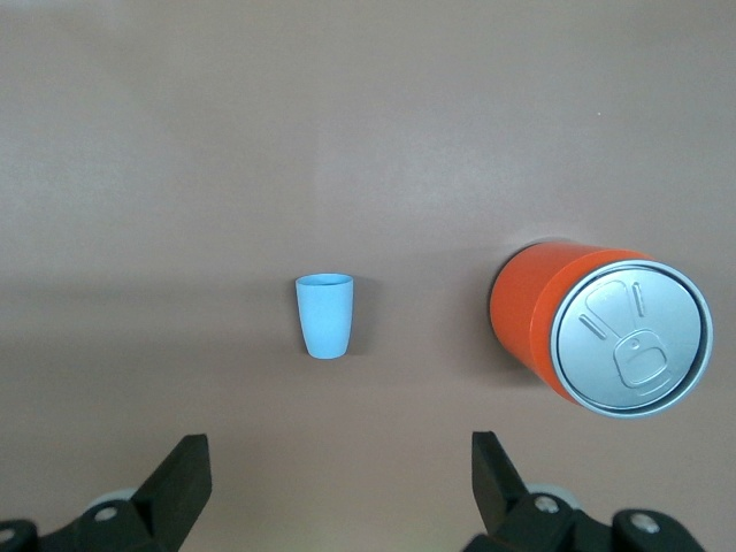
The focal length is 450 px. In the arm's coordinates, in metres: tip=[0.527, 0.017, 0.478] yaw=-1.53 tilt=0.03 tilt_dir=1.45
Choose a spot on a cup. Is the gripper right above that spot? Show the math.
Cup: at (323, 293)
Where the gripper would land: (368, 281)
Gap right in the picture ≈ -0.057 m
Gap up in the picture ≈ -0.008 m
Picture right, in the arm's axes = (cos(yaw), sin(yaw)) = (cos(-1.53), sin(-1.53)) = (0.041, -0.999)
Picture up, in the arm's axes = (-sin(yaw), cos(yaw)) = (0.999, 0.041)
Move = gap right * picture right + gap up * picture up = -0.057 * (0.041, -0.999) + (-0.008) * (0.999, 0.041) = (-0.010, 0.057) m
Target = tip + move = (0.527, 0.017) + (-0.010, 0.057) = (0.517, 0.074) m
Distance to move = sqrt((-0.010)^2 + 0.057^2) = 0.058 m
Lined up (within 0.02 m)? 0.058 >= 0.02, so no
